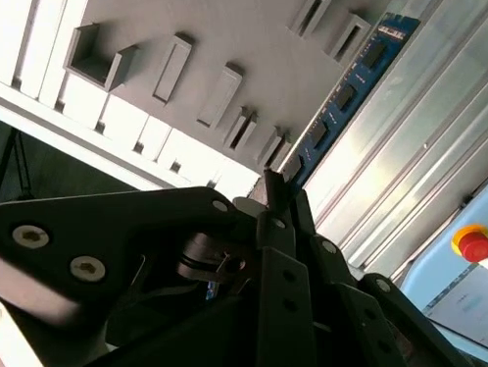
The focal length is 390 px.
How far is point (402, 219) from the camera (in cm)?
41.3
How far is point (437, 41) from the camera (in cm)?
32.2
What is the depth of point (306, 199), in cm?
15.6
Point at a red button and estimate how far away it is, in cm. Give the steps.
Location: (476, 245)
Endpoints: (470, 234), (482, 259)
Apparent size = sqrt((482 - 470)^2 + (259 - 234)^2) = 28 px
True size ≈ 2.7 cm
Distance = focal length * true size / apparent size = 390 * 2.7 / 28 = 37.6 cm
